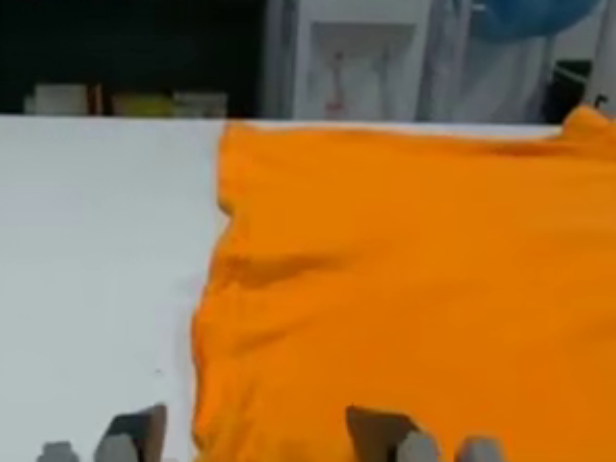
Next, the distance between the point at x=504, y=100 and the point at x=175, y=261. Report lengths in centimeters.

182.0 centimeters

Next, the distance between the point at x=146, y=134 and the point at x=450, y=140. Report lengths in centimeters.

25.7 centimeters

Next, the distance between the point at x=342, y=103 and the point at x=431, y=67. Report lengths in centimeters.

40.3 centimeters

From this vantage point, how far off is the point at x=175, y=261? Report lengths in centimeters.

37.2 centimeters

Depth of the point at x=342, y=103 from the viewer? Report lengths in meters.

1.637 meters

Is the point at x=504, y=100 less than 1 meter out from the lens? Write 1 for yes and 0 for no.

0

